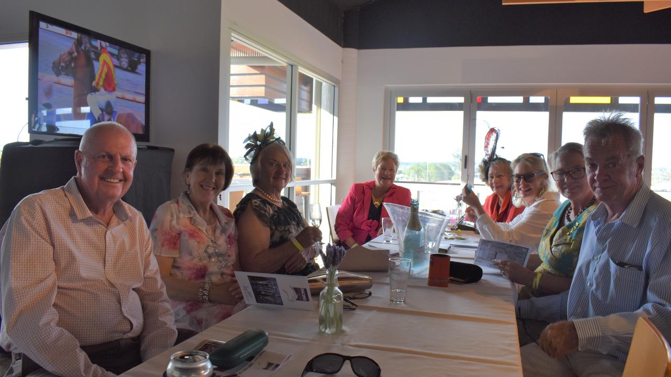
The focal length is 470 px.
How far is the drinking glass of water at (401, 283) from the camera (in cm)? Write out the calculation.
Opposite edges: (400, 257), (398, 303)
True size ≈ 17.0 cm
Size in the image = √((400 - 398)² + (303 - 257)²) = 46 px
Depth = focal length × true size / size in the image = 470 × 17.0 / 46 = 173.7 cm
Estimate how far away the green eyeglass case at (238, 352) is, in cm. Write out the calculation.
Opposite edges: (212, 364), (268, 334)
True size ≈ 15.3 cm
Size in the image = √((268 - 212)² + (364 - 334)²) = 64 px
Depth = focal length × true size / size in the image = 470 × 15.3 / 64 = 112.4 cm
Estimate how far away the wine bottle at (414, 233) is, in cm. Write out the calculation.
Opposite edges: (412, 199), (421, 276)
True size ≈ 36.6 cm
Size in the image = √((421 - 412)² + (276 - 199)²) = 78 px
Depth = focal length × true size / size in the image = 470 × 36.6 / 78 = 220.5 cm
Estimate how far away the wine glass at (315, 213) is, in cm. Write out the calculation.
Opposite edges: (315, 202), (317, 227)
True size ≈ 14.1 cm
Size in the image = √((317 - 315)² + (227 - 202)²) = 25 px
Depth = focal length × true size / size in the image = 470 × 14.1 / 25 = 265.1 cm
